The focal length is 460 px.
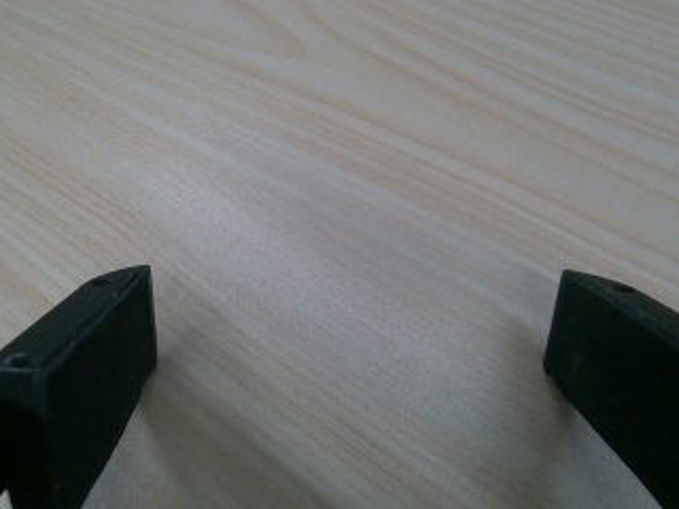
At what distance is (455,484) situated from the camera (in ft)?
0.304

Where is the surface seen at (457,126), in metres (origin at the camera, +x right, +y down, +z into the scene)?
(0.034, -0.038, 0.138)

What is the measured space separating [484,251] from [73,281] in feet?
0.333

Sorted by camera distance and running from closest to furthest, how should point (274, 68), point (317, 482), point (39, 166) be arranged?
point (317, 482), point (39, 166), point (274, 68)

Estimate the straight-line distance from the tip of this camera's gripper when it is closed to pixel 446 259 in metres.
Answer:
0.027

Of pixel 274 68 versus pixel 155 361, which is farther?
pixel 274 68

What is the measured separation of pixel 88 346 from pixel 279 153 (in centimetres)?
8.3

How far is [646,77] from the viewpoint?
15.1cm

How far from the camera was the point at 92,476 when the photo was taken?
6.0 cm

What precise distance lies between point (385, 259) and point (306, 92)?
0.200 feet

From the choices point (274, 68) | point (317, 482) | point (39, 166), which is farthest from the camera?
point (274, 68)

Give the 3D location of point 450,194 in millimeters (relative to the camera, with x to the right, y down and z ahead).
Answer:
(30, -16, 126)

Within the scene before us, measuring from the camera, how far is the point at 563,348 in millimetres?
87

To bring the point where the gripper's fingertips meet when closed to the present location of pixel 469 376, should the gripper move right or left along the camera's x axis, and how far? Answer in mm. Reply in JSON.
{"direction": "right", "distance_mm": 28}

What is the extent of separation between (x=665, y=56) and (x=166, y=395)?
0.594 feet

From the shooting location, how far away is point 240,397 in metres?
0.098

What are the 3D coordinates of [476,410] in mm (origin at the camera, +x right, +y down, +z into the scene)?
(29, 33, 100)

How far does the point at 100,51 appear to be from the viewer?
0.145 metres

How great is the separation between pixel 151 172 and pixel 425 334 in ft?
0.274

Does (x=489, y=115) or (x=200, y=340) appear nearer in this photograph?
(x=200, y=340)

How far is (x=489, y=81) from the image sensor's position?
0.147 m

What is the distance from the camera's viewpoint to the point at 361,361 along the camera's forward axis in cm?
10.3

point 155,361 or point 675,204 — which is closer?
point 155,361

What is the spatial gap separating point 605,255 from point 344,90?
3.35 inches

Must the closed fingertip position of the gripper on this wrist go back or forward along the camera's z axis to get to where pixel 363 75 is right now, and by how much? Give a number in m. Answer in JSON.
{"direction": "forward", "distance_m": 0.033}

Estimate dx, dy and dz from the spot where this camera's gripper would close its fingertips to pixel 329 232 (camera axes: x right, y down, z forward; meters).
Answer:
(-0.003, -0.012, 0.005)

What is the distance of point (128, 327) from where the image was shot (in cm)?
7.1
